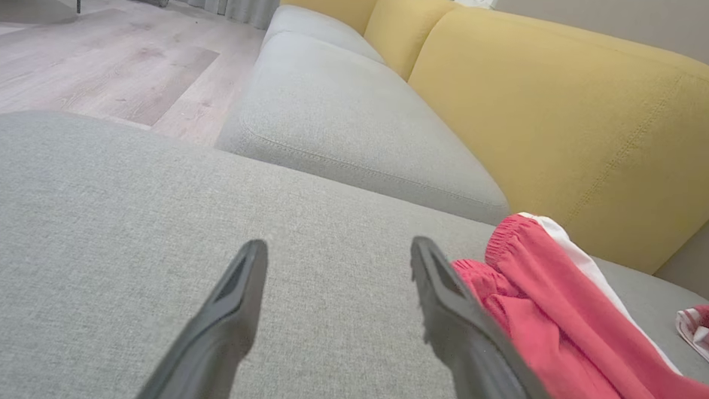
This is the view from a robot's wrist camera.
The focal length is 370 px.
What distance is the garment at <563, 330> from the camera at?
Roughly 246 mm from the viewpoint.

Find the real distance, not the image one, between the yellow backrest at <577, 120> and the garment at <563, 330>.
They're about 572 mm apart.

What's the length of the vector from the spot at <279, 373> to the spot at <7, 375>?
I'd say 127 mm.

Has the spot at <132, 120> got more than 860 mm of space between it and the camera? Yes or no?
Yes

